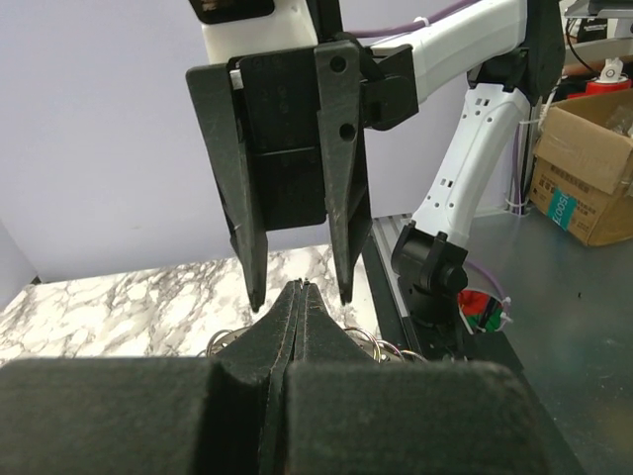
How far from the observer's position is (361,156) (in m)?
0.219

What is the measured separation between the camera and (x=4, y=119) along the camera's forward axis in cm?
68.0

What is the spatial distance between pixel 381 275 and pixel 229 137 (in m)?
0.526

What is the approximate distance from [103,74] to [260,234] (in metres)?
0.622

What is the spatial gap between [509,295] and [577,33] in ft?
1.612

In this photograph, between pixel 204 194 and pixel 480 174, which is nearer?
pixel 480 174

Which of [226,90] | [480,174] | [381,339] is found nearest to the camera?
[226,90]

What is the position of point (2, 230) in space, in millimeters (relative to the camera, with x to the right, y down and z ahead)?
(-646, -25, 781)

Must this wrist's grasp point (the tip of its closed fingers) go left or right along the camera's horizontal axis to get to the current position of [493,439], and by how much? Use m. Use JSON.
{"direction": "right", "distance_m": 0.020}

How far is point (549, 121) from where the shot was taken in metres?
0.658

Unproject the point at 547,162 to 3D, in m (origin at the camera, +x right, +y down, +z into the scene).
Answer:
(0.411, -0.143, 0.692)

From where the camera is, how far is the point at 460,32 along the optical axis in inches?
13.94

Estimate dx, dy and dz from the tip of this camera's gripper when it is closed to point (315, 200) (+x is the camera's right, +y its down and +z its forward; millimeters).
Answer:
(4, -44, 84)

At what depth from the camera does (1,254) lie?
2.527 ft

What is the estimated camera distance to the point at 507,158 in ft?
2.445

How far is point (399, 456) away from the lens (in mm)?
29

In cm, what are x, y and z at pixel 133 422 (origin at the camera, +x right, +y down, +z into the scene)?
(-1.5, 1.4, 3.0)

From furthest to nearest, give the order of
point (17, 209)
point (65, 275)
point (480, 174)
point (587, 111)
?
1. point (65, 275)
2. point (17, 209)
3. point (587, 111)
4. point (480, 174)

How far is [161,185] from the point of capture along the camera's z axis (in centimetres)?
75.9

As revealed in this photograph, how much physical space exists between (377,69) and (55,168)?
0.700 metres

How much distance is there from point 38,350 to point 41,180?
0.328 meters

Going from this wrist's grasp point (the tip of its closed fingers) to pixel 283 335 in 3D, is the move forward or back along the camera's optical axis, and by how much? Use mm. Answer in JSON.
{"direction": "back", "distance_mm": 57}

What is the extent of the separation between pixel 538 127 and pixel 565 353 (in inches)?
16.42

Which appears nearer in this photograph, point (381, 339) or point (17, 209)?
point (381, 339)

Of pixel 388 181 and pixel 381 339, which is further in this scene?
pixel 388 181

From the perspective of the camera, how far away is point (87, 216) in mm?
788

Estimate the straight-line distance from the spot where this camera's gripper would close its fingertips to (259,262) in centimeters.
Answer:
4.5
